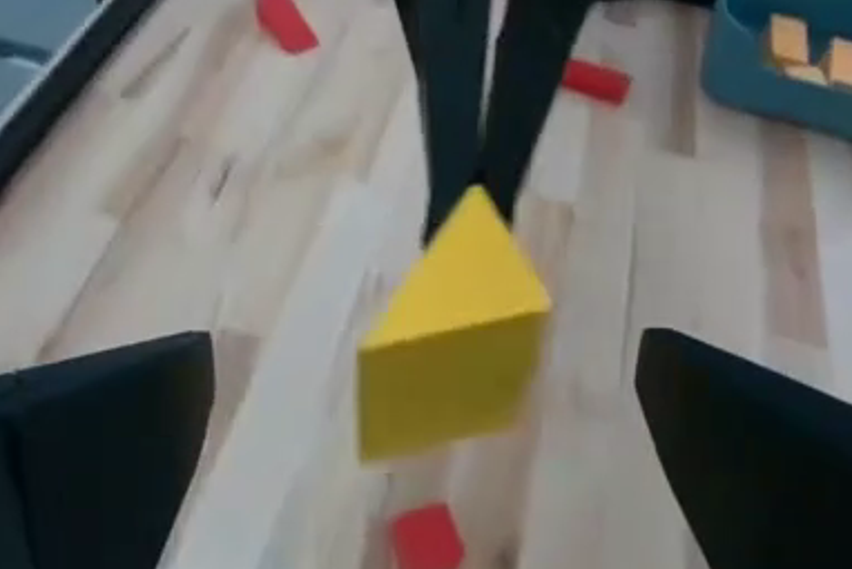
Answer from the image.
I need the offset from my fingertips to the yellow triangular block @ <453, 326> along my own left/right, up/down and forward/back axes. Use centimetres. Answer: 0.4 centimeters to the right, then 0.6 centimeters up, then 0.1 centimeters forward
